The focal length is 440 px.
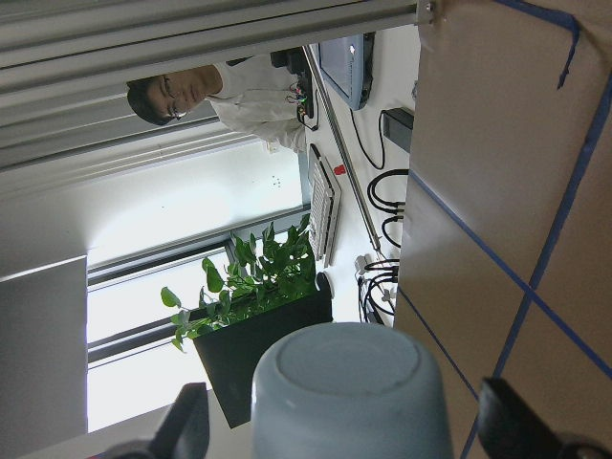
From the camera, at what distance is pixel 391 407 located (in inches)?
4.59

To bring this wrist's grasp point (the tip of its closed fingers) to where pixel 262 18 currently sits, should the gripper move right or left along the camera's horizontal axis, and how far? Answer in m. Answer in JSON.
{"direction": "left", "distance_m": 0.053}

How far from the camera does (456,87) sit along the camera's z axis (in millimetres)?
465

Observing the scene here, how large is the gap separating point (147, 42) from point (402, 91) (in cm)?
45.4

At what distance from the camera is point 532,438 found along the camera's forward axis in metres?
0.11

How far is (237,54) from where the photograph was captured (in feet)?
1.34

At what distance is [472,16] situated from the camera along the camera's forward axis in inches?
16.21

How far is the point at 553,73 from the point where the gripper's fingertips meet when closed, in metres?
0.32

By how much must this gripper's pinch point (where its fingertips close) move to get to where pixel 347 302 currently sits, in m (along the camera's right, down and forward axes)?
(0.115, 0.176, 1.260)

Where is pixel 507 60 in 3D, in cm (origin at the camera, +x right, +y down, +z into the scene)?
(17.5, -14.8, 38.9)

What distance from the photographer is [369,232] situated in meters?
0.96

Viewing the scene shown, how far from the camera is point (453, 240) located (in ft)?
1.83

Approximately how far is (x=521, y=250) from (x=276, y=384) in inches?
15.22

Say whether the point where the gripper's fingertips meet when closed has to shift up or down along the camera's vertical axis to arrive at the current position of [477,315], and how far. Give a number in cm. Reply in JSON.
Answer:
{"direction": "down", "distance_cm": 5.0}

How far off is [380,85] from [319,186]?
476 mm

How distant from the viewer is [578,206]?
0.36 meters

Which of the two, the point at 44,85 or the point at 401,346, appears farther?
the point at 44,85

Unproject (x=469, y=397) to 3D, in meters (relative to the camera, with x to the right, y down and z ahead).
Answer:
(0.234, 0.243, 0.642)

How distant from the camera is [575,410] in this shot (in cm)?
43.7

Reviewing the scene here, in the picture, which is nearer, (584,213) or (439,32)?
(584,213)

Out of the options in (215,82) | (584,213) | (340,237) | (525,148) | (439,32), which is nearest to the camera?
(584,213)

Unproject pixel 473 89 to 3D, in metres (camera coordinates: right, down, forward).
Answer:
(0.164, -0.139, 0.440)

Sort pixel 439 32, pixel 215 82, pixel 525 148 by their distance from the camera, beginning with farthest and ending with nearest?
pixel 215 82 → pixel 439 32 → pixel 525 148

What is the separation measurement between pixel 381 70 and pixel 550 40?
1.468 feet

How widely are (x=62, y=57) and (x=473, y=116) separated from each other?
1.247 feet

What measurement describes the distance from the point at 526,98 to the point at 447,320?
356mm

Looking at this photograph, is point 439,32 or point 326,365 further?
point 439,32
